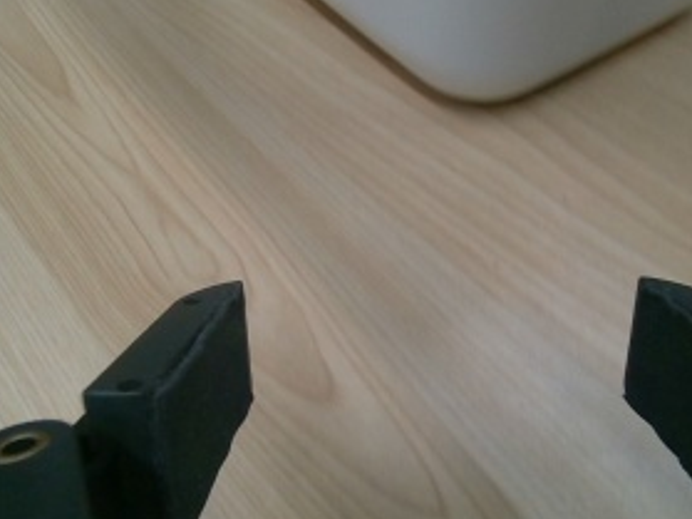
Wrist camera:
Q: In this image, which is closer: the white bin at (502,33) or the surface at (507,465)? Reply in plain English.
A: In this photo, of the white bin at (502,33) and the surface at (507,465), the one closer to the camera is the surface at (507,465).
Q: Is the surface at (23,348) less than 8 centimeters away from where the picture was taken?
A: Nope.
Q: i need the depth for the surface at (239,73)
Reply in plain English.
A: The range from the camera to the surface at (239,73) is 21.8 centimeters.
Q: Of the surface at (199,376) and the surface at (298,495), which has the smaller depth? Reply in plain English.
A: Comparing the surface at (199,376) with the surface at (298,495), the nearer to the camera is the surface at (199,376).
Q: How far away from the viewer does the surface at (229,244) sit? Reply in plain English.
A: The depth of the surface at (229,244) is 17.0 centimeters.
